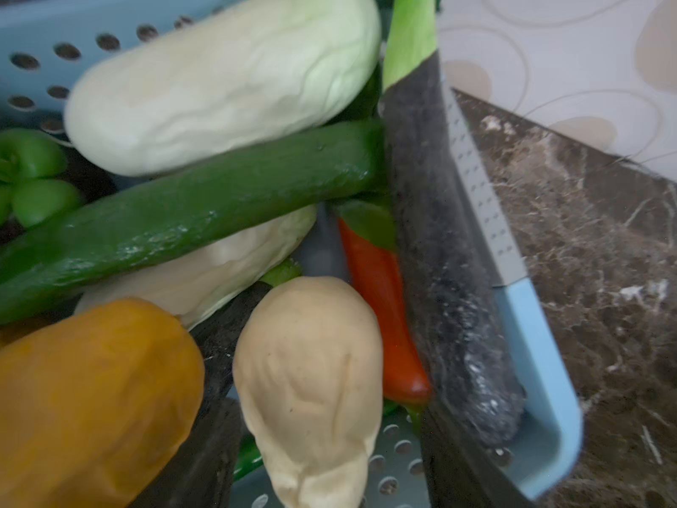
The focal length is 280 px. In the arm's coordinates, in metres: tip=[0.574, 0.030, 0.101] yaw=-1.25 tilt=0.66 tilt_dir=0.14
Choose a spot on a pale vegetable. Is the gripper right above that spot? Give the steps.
Pale vegetable: pixel (308, 374)
Going straight down, the gripper lands at: (323, 412)
Gap right in the image ~ -0.005 m
Gap up in the image ~ 0.012 m
Image right, in the arm's axes = (cos(yaw), sin(yaw)) = (cos(-1.25), sin(-1.25)) = (0.315, -0.949)
Image up, in the arm's axes = (-sin(yaw), cos(yaw)) = (0.949, 0.315)
Move = gap right * image right + gap up * image up = -0.005 * (0.315, -0.949) + 0.012 * (0.949, 0.315) = (0.010, 0.009) m
New position = tip + move = (0.574, 0.030) + (0.010, 0.009) = (0.584, 0.039) m
Length of the move = sqrt(0.010**2 + 0.009**2) = 0.013 m
Lined up (within 0.02 m)? 0.013 < 0.02, so yes
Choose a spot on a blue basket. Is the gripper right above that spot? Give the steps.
Blue basket: pixel (542, 352)
Going straight down, the gripper lands at: (323, 412)
Gap right in the image ~ 0.082 m
Gap up in the image ~ 0.018 m
Image right, in the arm's axes = (cos(yaw), sin(yaw)) = (cos(-1.25), sin(-1.25)) = (0.315, -0.949)
Image up, in the arm's axes = (-sin(yaw), cos(yaw)) = (0.949, 0.315)
Move = gap right * image right + gap up * image up = 0.082 * (0.315, -0.949) + 0.018 * (0.949, 0.315) = (0.043, -0.072) m
New position = tip + move = (0.574, 0.030) + (0.043, -0.072) = (0.617, -0.042) m
Length of the move = sqrt(0.043**2 + (-0.072)**2) = 0.084 m
Lined up (within 0.02 m)? 0.084 >= 0.02, so no
